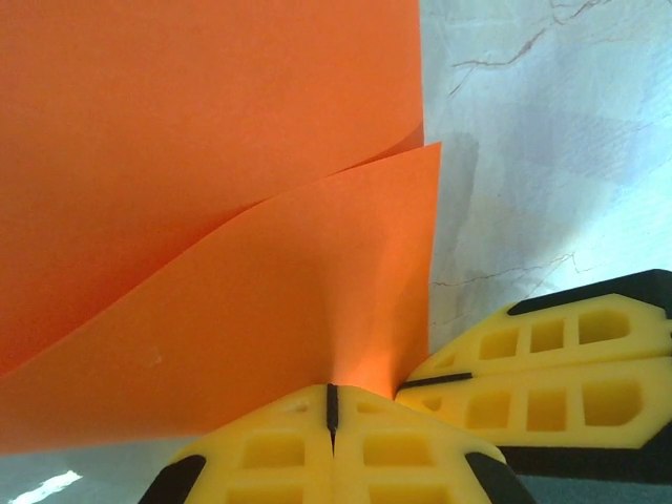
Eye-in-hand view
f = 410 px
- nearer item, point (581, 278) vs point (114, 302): Point (114, 302).
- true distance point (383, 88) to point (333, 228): 1.0 inches.
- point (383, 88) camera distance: 2.7 inches.
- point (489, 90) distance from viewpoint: 3.4 inches.
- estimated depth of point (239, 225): 2.4 inches.
